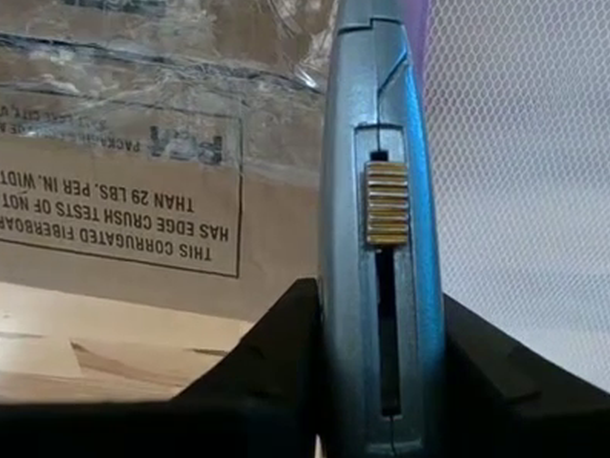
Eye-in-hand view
Say the depth of the small grey knife at (375, 172). [m]
0.077 metres
Could you check which is nearer to the camera, point (581, 343) or point (593, 82)?
Point (593, 82)
how much farther is point (441, 191) compared to point (266, 249)
[m]
0.115 metres
Which of point (85, 380) and point (497, 199) is at the greater distance from the camera?
Point (85, 380)
Can you tell how far point (569, 134) is from the camera in m?
0.242 metres
